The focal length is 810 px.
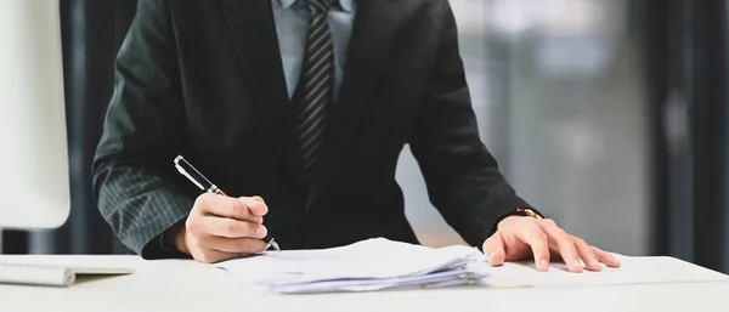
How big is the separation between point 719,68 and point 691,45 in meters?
0.14

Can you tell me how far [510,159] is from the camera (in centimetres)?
302

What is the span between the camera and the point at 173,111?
4.80 feet

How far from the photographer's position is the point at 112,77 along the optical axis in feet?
8.22

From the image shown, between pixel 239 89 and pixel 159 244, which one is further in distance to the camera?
pixel 239 89

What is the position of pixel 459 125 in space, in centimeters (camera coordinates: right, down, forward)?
(19, -6, 159)

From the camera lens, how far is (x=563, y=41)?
309 centimetres

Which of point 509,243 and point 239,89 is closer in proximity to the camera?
point 509,243

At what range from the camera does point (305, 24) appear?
1547 mm

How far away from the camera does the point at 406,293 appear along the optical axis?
848 mm

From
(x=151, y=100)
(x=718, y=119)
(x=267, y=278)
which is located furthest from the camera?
(x=718, y=119)

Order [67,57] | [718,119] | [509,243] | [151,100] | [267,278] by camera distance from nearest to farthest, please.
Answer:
[267,278], [509,243], [151,100], [67,57], [718,119]

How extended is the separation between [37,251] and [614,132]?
208cm

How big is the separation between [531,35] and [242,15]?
1823 millimetres

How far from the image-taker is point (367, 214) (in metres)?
1.57

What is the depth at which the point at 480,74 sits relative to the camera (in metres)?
3.02

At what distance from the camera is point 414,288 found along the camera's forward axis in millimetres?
871

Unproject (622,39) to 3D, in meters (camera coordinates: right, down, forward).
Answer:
(0.98, -0.44, 3.08)

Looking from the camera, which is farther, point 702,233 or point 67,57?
point 702,233

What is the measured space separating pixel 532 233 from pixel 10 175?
0.65 meters

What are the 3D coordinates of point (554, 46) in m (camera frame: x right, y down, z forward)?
(0.72, -0.42, 3.08)

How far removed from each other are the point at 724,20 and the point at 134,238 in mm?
2432

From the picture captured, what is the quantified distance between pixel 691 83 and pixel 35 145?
2673 millimetres
